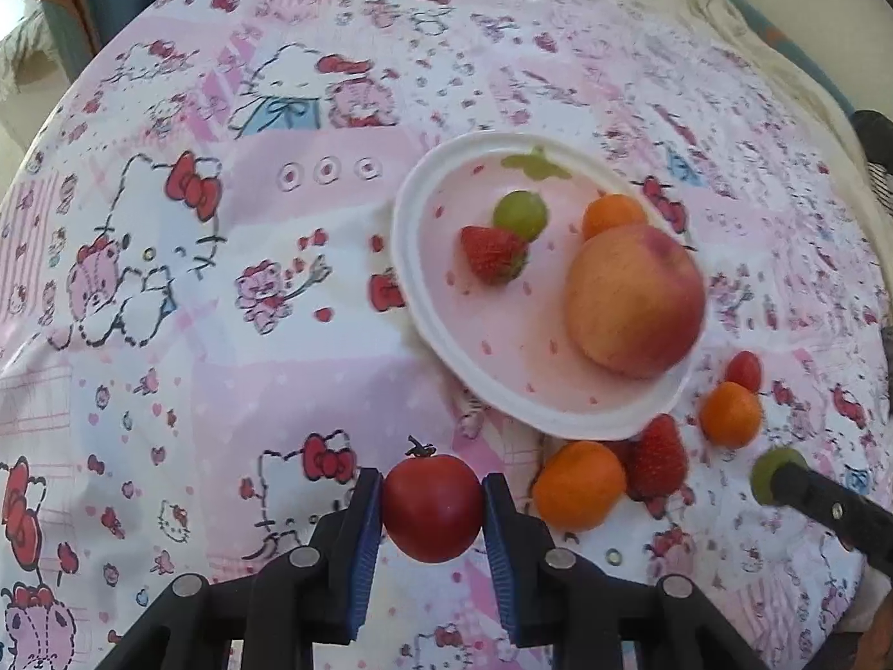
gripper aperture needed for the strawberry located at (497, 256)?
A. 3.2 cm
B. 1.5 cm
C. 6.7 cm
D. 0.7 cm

A

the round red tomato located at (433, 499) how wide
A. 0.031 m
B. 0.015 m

A

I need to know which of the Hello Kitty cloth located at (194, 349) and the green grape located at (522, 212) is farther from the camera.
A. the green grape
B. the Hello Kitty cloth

A

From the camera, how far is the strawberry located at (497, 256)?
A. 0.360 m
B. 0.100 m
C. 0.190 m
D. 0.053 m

C

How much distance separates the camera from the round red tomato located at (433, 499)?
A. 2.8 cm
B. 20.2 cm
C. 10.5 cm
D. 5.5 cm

C

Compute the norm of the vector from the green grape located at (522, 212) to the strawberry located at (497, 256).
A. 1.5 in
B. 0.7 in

A

